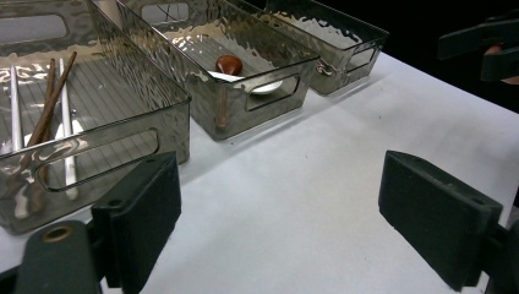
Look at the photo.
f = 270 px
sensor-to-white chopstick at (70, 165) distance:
0.24 metres
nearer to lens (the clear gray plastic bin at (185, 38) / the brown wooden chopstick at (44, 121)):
The brown wooden chopstick
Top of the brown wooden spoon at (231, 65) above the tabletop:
0.02 metres
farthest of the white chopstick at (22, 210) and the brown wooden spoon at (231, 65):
The brown wooden spoon
